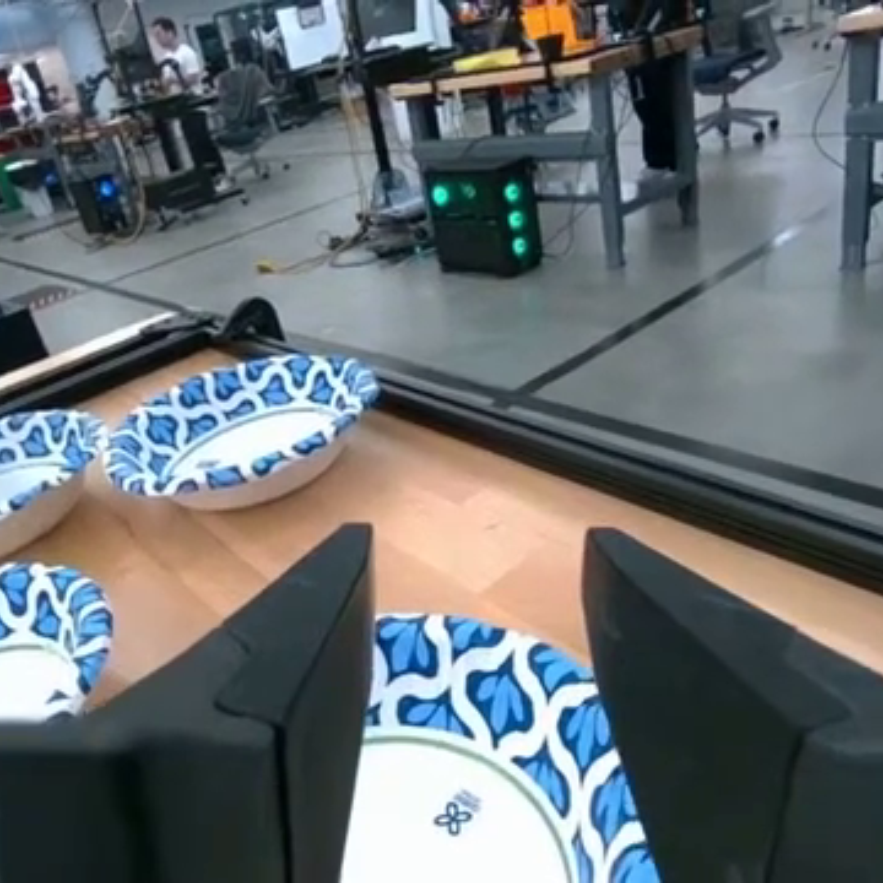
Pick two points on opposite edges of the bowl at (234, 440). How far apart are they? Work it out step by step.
Real size ≈ 16.4 cm
Edges: (109, 468), (371, 403)
Size in pixels = √((371 - 109)² + (468 - 403)²) = 270 px
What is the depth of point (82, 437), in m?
0.547
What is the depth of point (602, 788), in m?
0.246
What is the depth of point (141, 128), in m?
5.080
